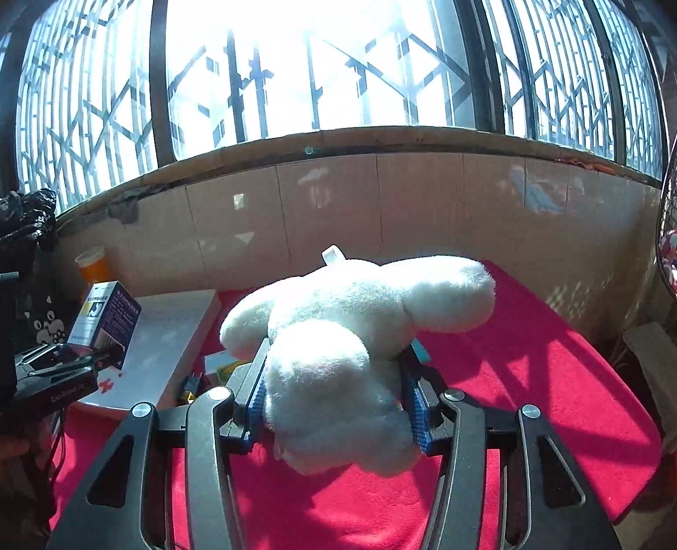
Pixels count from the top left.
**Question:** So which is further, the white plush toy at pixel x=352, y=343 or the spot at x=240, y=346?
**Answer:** The farther one is the spot at x=240, y=346.

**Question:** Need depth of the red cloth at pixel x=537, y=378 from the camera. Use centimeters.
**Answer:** Estimated at 25.8 centimeters.

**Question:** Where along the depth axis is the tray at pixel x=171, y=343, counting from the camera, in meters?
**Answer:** About 0.411 meters from the camera.

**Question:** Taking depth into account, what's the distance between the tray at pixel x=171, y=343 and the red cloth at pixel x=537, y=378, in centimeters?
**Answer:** Around 57.1 centimeters.

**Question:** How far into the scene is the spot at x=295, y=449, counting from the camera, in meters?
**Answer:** It's roughly 0.075 meters from the lens.

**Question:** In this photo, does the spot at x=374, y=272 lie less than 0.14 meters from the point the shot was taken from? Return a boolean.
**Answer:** True

